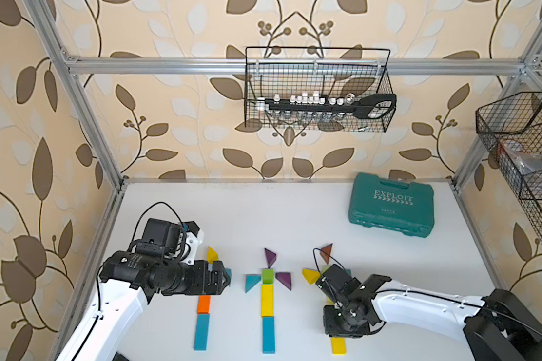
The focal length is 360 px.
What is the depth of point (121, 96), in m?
1.027
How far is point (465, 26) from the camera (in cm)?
86.4
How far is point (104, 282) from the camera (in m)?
0.516
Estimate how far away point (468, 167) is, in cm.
118.9
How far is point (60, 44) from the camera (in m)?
0.903
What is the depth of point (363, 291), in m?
0.659
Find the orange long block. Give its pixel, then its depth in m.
(204, 303), 0.949 m
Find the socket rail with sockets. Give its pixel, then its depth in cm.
(373, 105), 83.7 cm
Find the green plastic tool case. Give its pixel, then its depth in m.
(375, 202), 1.109 m
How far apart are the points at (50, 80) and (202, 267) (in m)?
0.662
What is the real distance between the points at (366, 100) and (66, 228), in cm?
84.6
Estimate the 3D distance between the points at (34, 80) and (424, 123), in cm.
105.9
